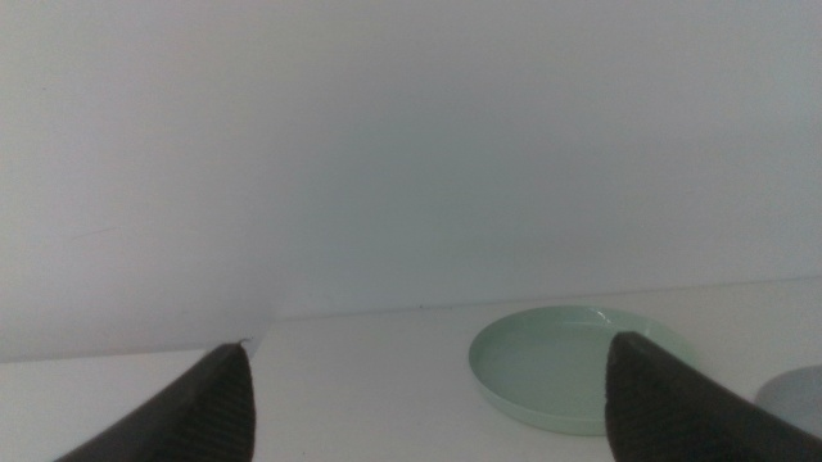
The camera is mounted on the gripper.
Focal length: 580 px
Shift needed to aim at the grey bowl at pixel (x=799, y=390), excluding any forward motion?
29.4 cm right; 20.2 cm down.
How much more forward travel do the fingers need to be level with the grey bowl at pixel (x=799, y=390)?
27.3 cm.
